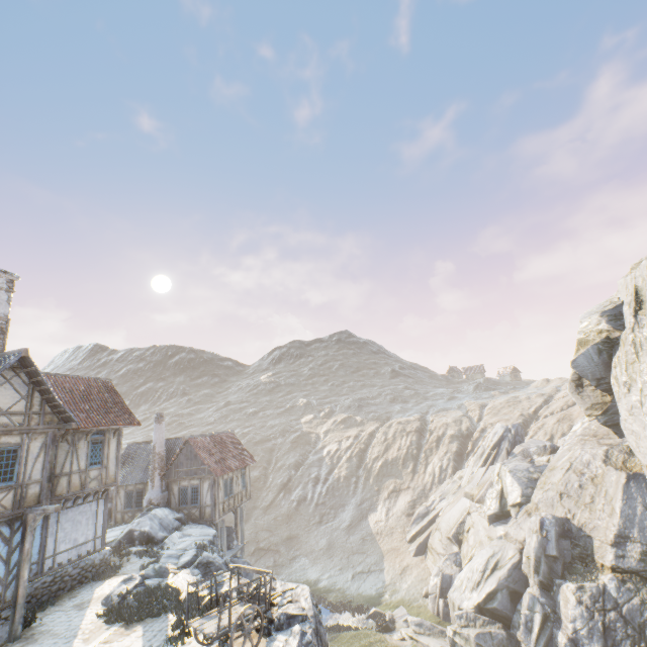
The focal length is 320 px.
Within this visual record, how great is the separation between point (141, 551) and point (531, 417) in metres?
52.6

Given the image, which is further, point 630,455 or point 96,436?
point 630,455

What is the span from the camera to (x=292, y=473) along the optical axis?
53812 millimetres

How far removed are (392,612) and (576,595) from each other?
48.1 feet

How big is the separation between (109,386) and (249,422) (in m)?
62.8

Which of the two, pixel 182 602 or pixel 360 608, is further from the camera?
pixel 360 608

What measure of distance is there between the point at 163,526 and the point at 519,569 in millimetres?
23261

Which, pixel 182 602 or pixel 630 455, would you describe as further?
pixel 630 455

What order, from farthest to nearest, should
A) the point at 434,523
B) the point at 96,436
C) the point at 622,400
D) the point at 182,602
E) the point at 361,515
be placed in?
the point at 361,515, the point at 434,523, the point at 622,400, the point at 96,436, the point at 182,602

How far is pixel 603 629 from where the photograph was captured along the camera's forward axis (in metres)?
15.7

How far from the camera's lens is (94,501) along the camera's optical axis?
16656mm

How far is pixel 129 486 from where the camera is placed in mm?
25891

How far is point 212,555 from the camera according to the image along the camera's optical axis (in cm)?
1648

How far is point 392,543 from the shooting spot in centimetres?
3544

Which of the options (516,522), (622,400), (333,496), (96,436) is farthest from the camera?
(333,496)

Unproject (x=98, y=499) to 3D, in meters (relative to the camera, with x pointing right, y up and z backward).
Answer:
(-11.71, -9.19, -16.84)

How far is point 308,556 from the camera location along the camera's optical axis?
36.8 metres

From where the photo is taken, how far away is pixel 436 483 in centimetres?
4272

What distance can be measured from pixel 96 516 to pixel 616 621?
26203 millimetres

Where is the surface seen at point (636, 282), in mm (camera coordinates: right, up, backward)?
(18860, 2468, -19500)

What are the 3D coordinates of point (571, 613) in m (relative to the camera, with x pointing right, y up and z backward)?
(13.05, -15.23, -17.02)

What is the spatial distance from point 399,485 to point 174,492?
104 feet

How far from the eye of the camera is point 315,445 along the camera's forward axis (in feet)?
207
